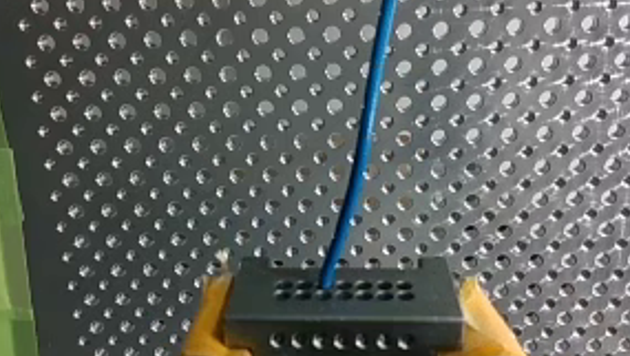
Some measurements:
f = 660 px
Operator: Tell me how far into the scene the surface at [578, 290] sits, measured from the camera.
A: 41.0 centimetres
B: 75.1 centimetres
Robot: A
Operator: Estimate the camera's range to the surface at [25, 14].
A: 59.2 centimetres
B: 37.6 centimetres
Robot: B
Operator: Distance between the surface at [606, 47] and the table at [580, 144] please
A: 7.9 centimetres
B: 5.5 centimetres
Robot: B
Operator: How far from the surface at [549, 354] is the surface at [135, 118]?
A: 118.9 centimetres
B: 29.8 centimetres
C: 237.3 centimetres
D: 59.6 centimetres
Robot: B
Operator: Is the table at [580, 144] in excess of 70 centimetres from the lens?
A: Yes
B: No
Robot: B
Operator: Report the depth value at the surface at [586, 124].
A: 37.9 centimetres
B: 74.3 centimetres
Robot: A
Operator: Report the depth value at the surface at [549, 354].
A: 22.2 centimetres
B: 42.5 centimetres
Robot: B
